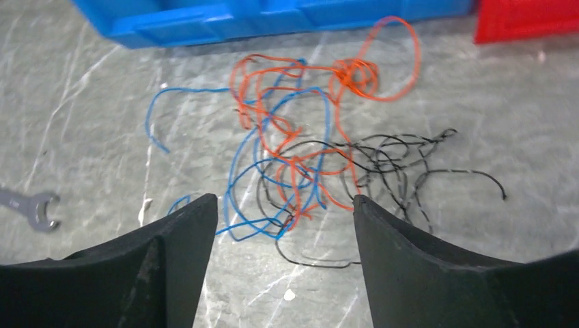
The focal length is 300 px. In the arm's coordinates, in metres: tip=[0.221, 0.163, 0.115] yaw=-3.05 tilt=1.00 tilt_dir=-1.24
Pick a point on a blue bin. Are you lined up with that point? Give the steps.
Blue bin: pixel (141, 23)
Going straight down, the gripper lands at: (332, 195)
Gap right in the picture: about -0.150 m
Gap up in the picture: about 0.146 m
Picture right, in the arm's axes = (cos(yaw), sin(yaw)) = (cos(-3.05), sin(-3.05)) = (-0.996, -0.091)
Picture up, in the arm's axes = (-sin(yaw), cos(yaw)) = (0.091, -0.996)
Move = gap right * picture right + gap up * picture up = -0.150 * (-0.996, -0.091) + 0.146 * (0.091, -0.996) = (0.163, -0.132) m
New position = tip + move = (0.221, 0.163) + (0.163, -0.132) = (0.384, 0.031) m
Length of the move = sqrt(0.163^2 + (-0.132)^2) = 0.210 m
Lined up (within 0.02 m)? 0.210 >= 0.02, so no
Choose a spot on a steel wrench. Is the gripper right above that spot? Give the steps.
Steel wrench: pixel (26, 205)
Going straight down, the gripper lands at: (332, 195)
Gap right in the picture: about -0.386 m
Gap up in the picture: about -0.016 m
Picture right, in the arm's axes = (cos(yaw), sin(yaw)) = (cos(-3.05), sin(-3.05)) = (-0.996, -0.091)
Picture up, in the arm's axes = (-sin(yaw), cos(yaw)) = (0.091, -0.996)
Move = gap right * picture right + gap up * picture up = -0.386 * (-0.996, -0.091) + (-0.016) * (0.091, -0.996) = (0.383, 0.051) m
New position = tip + move = (0.221, 0.163) + (0.383, 0.051) = (0.604, 0.214) m
Length of the move = sqrt(0.383^2 + 0.051^2) = 0.386 m
Lined up (within 0.02 m)? 0.386 >= 0.02, so no
